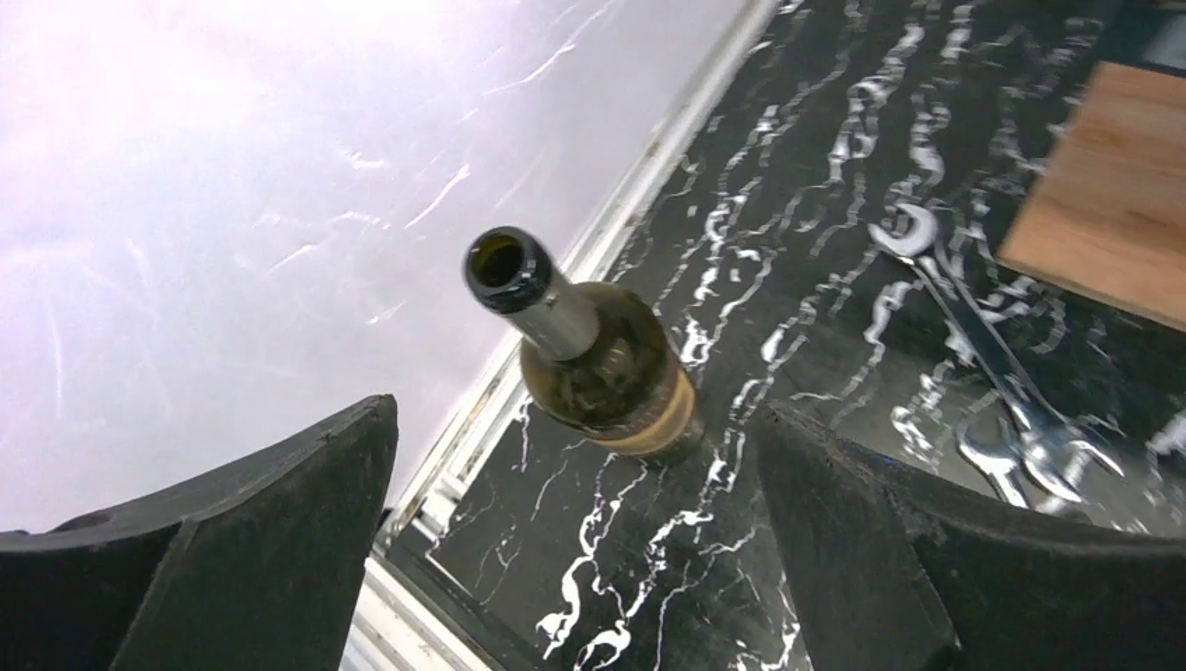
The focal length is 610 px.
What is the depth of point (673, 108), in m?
0.542
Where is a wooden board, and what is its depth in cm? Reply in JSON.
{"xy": [1097, 236], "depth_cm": 39.8}
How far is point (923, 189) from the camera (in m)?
0.454
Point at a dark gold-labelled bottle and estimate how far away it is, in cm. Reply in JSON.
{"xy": [607, 380], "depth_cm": 27.3}
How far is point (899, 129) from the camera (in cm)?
47.3
